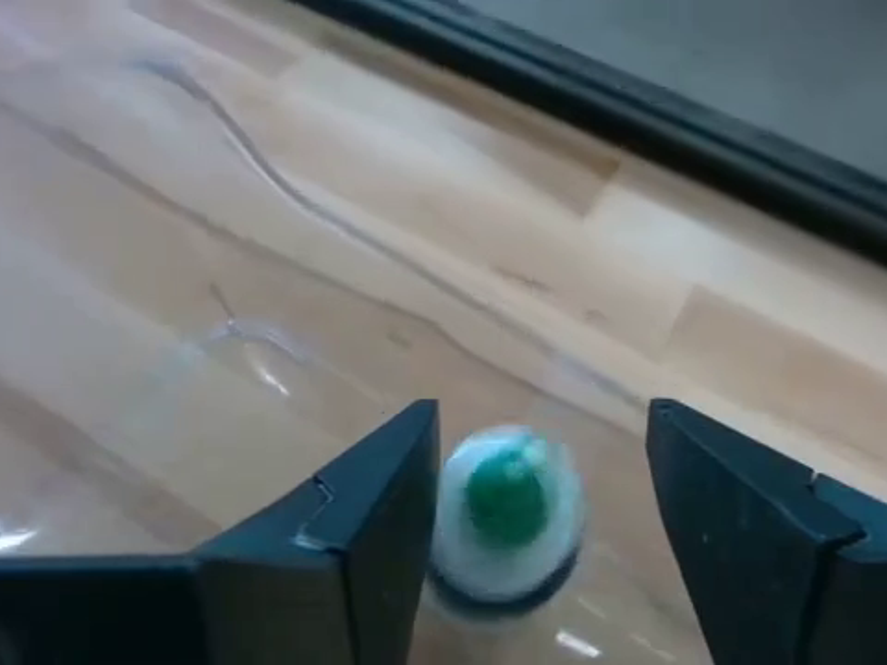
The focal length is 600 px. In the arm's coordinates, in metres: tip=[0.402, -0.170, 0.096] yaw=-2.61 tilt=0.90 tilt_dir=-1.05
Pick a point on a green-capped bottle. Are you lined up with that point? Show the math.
Green-capped bottle: pixel (507, 503)
Spot straight below the gripper: (530, 548)
Offset right in the image ~ -0.010 m
Offset up in the image ~ -0.013 m (as if seen from straight overhead; perspective puts the point's pixel above the landing spot)
Image right, in the arm's axes = (cos(yaw), sin(yaw)) = (cos(-2.61), sin(-2.61)) = (-0.862, -0.507)
Image up, in the arm's axes = (-sin(yaw), cos(yaw)) = (0.507, -0.862)
Move = offset right * image right + offset up * image up = -0.010 * (-0.862, -0.507) + (-0.013) * (0.507, -0.862) = (0.002, 0.016) m
Target = tip + move = (0.402, -0.170) + (0.002, 0.016) = (0.404, -0.154) m
Length of the move = sqrt(0.002**2 + 0.016**2) = 0.016 m
Lined up (within 0.02 m)? 0.016 < 0.02, so yes
